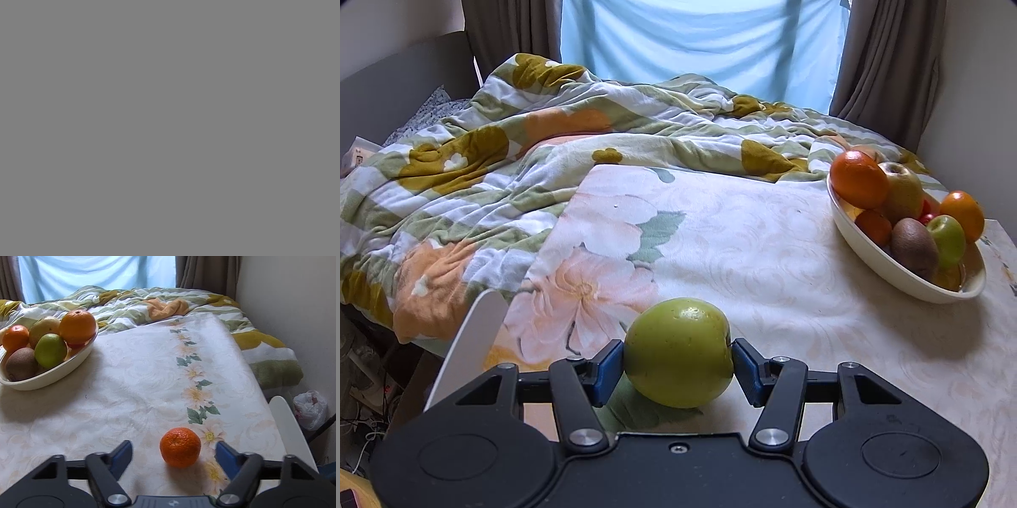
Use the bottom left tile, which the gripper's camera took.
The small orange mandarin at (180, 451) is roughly 4 centimetres across.
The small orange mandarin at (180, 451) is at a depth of 15 centimetres.
